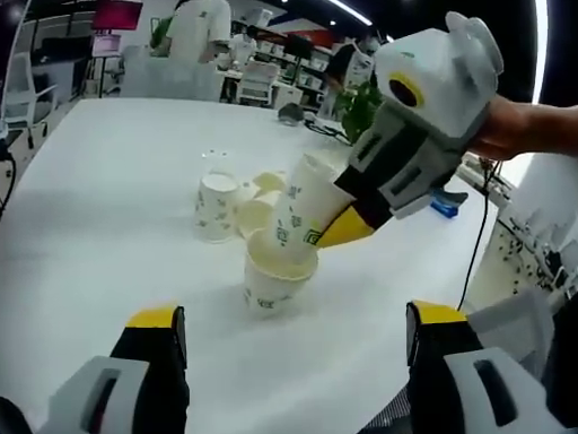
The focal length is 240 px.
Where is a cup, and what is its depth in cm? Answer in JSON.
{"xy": [273, 281], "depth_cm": 21.5}
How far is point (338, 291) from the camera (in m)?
0.33
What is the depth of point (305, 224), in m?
0.20
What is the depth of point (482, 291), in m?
1.88
